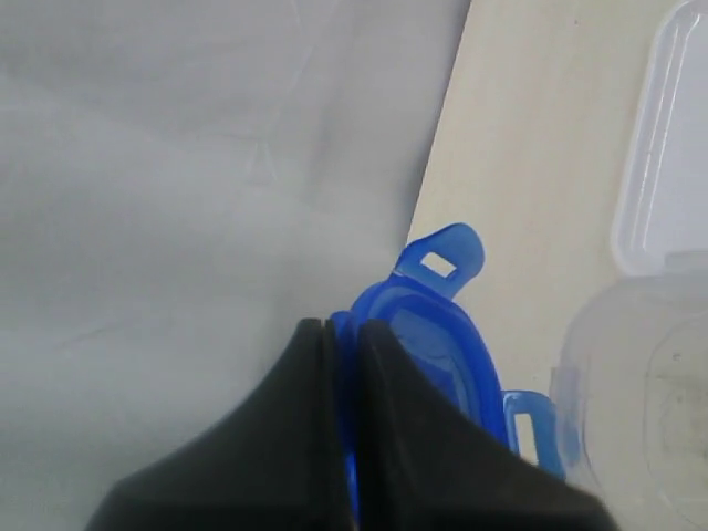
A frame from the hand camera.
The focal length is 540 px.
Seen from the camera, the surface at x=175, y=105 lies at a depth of 19.0 inches.
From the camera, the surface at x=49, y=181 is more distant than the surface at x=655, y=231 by 4.0 inches.
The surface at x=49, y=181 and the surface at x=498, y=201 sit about 14.8 inches from each other.
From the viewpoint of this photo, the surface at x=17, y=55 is 16.7 inches away.
